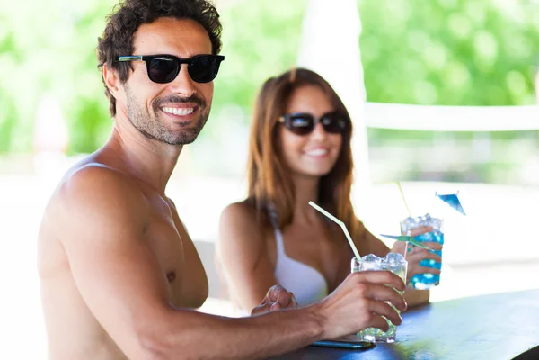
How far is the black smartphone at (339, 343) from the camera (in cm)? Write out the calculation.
Opposite edges: (312, 343), (374, 346)
True span across the line of sight: about 15.3 cm
Apparent span = sqrt((374 - 312)^2 + (346 - 343)^2) = 62 px
Focal length: about 810 px
Depth = focal length * true span / apparent span = 810 * 15.3 / 62 = 199.9 cm
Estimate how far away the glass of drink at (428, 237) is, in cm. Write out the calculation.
Opposite edges: (420, 216), (427, 289)
True span across the line of sight: about 21.6 cm
Apparent span = sqrt((427 - 420)^2 + (289 - 216)^2) = 73 px
Depth = focal length * true span / apparent span = 810 * 21.6 / 73 = 239.7 cm
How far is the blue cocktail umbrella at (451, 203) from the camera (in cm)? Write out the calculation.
Opposite edges: (435, 192), (466, 214)
True span across the line of sight: about 10.7 cm
Apparent span = sqrt((466 - 435)^2 + (214 - 192)^2) = 38 px
Depth = focal length * true span / apparent span = 810 * 10.7 / 38 = 228.1 cm
